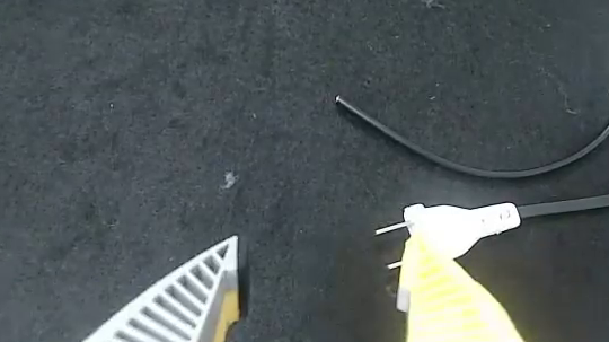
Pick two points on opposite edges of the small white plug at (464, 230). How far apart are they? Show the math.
True size ~ 3.6 cm
Edge pixels: (410, 231), (506, 230)
Apparent size = sqrt((506 - 410)**2 + (231 - 230)**2) = 96 px
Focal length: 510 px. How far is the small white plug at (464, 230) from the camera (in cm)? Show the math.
Depth = focal length * true size / apparent size = 510 * 3.6 / 96 = 19.1 cm
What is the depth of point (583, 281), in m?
0.184
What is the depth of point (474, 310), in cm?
9.9
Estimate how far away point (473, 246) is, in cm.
18.7
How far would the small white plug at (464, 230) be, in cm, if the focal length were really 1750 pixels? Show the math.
Depth = focal length * true size / apparent size = 1750 * 3.6 / 96 = 65.6 cm
